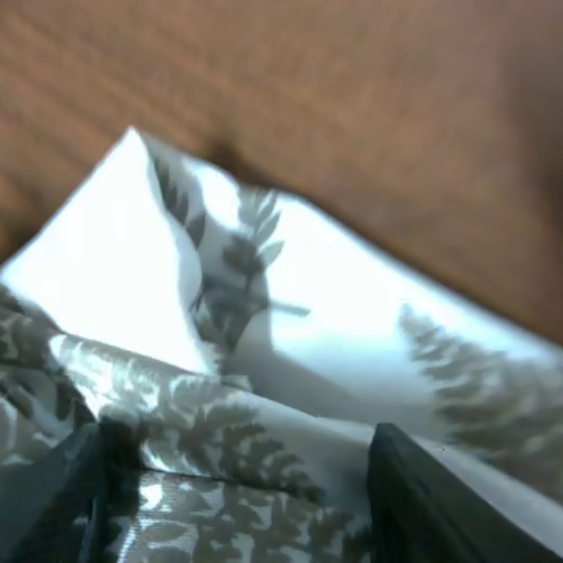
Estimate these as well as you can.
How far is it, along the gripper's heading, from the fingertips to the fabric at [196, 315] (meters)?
About 0.024 m.

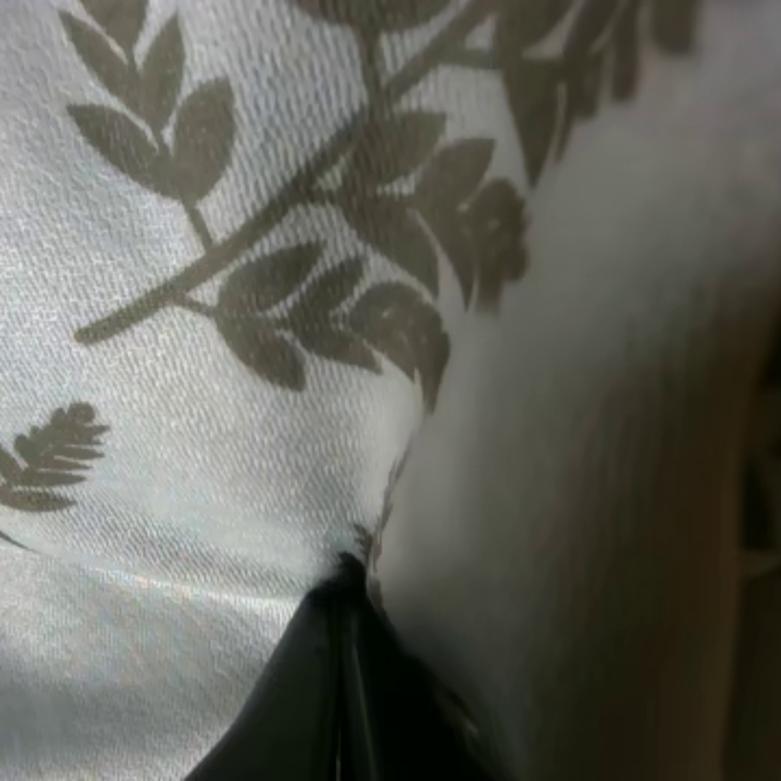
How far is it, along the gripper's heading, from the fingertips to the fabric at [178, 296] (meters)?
About 0.017 m.

